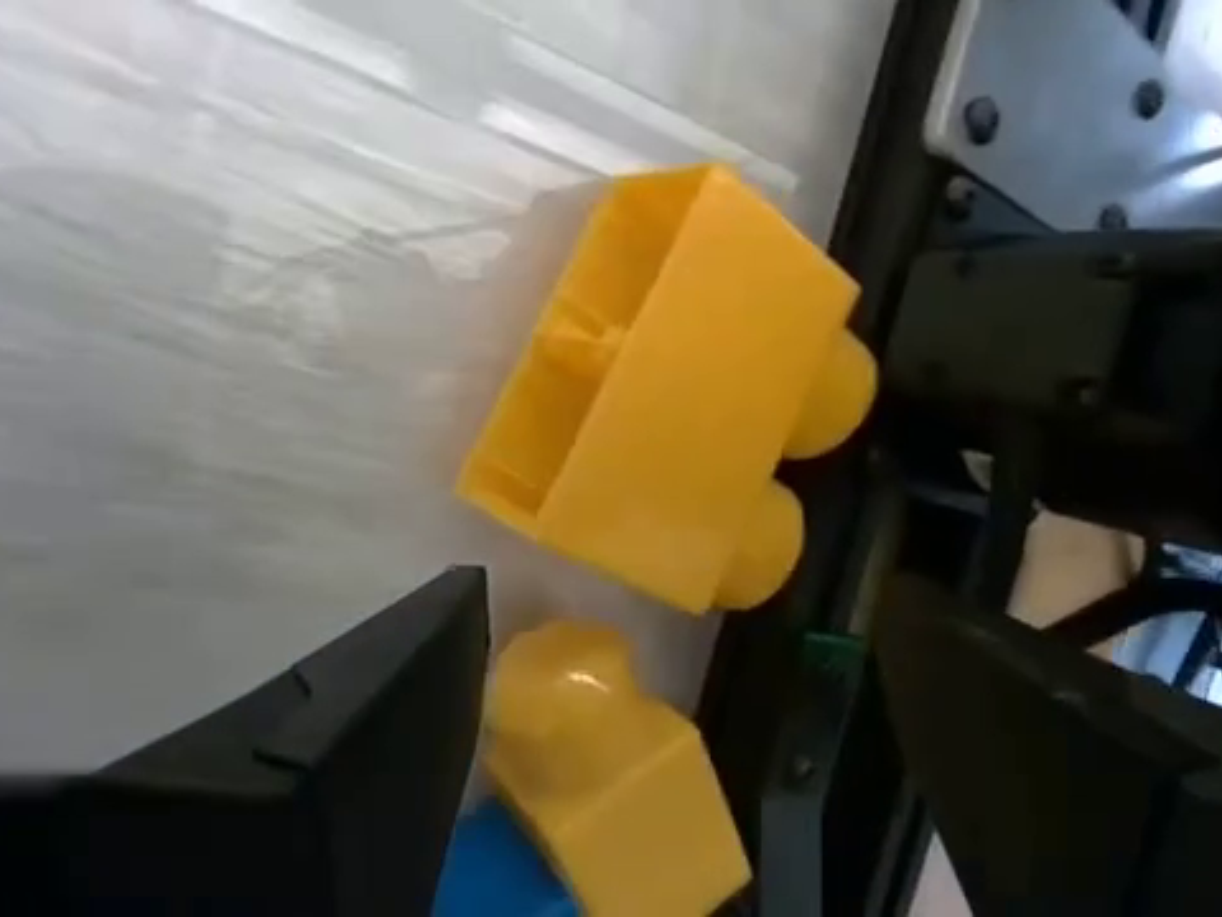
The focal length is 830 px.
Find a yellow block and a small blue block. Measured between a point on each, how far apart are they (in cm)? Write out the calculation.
Yellow block: at (696, 368), depth: about 13.6 cm
Small blue block: at (497, 882), depth: about 14.5 cm
Gap in the image plane: about 9.6 cm
Depth gap = 14.5 - 13.6 = 0.9 cm
Straight-line distance = sqrt(gap in the image plane^2 + depth gap^2) = sqrt(9.6^2 + 0.9^2) = 9.6 cm
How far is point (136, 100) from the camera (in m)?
0.114
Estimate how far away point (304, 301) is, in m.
0.130
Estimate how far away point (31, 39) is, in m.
0.107
